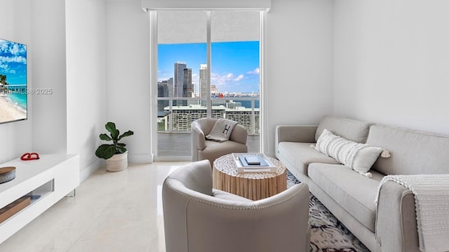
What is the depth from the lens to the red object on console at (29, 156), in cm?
255.1
